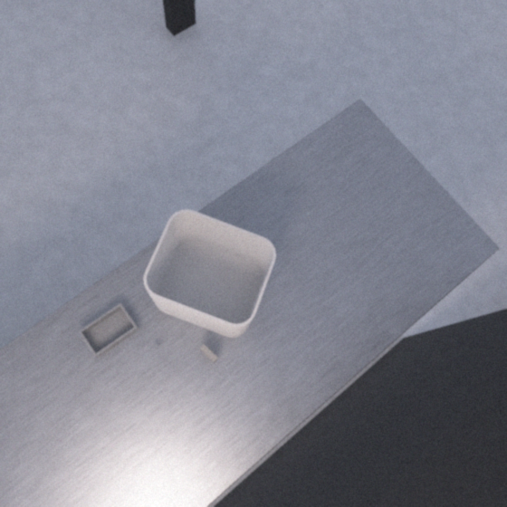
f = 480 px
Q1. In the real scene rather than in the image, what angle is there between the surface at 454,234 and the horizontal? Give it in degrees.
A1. 0°

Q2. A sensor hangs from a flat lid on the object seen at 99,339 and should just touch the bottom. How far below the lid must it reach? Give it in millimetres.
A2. 28 mm

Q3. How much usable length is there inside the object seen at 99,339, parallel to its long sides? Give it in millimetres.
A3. 92 mm

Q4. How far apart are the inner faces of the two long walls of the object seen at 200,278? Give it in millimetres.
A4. 174 mm

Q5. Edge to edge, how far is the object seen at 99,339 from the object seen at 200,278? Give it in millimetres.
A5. 58 mm

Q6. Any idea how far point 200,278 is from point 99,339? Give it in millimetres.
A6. 251 mm

